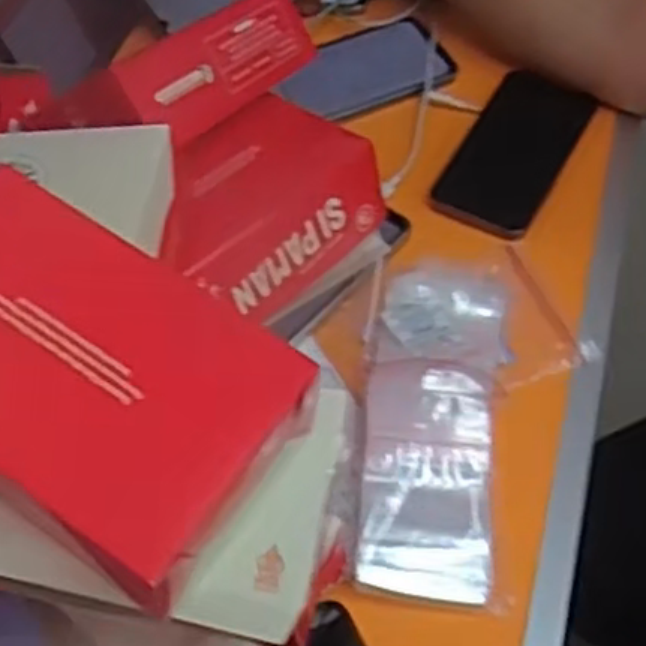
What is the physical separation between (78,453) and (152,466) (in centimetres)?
2.9

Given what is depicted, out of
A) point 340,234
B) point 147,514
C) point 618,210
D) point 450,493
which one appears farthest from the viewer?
point 618,210

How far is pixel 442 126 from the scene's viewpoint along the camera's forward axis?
740 mm

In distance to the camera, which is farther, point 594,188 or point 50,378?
point 594,188

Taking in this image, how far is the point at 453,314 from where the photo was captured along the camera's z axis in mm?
650

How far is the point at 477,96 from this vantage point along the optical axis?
2.464ft

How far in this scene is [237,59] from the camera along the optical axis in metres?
0.64

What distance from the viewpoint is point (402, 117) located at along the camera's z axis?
748 mm

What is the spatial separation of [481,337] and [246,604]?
277 millimetres

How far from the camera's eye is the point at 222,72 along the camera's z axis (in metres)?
0.63

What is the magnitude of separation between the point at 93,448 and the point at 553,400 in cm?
32.5

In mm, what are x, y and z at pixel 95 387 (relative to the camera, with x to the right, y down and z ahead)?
(-90, 25, 397)

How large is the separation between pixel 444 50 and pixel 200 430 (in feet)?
1.59

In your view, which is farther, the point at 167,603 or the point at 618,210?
the point at 618,210

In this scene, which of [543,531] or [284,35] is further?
[284,35]

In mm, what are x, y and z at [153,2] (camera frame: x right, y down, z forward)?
(-137, -260, 804)

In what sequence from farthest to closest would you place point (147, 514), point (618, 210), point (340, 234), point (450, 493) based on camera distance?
point (618, 210), point (340, 234), point (450, 493), point (147, 514)

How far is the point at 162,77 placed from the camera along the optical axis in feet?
1.94

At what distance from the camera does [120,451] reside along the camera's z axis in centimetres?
38.9

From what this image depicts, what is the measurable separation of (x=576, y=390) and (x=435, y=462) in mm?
105

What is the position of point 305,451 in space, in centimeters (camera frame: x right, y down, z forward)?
(-0.8, 5.7, 45.4)

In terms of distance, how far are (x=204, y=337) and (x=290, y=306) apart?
223mm

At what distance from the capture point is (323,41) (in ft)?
2.57
